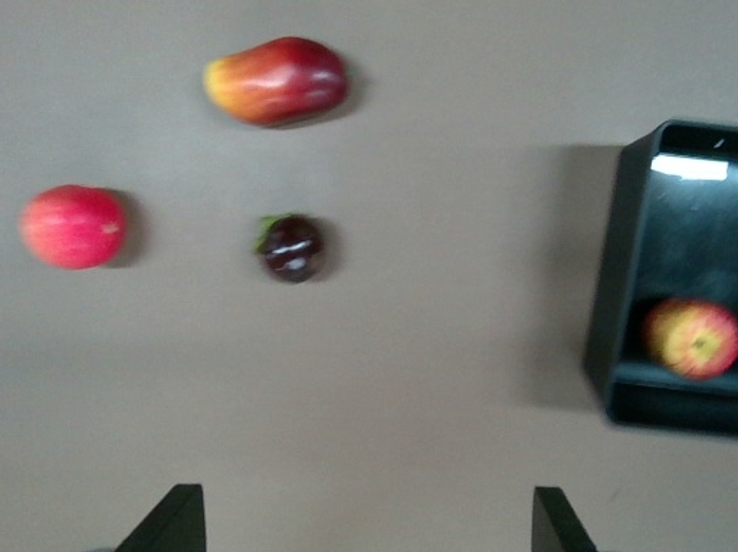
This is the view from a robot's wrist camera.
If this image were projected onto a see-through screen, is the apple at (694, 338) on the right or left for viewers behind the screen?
Left.

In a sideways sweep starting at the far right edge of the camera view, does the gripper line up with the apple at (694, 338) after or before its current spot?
Before.

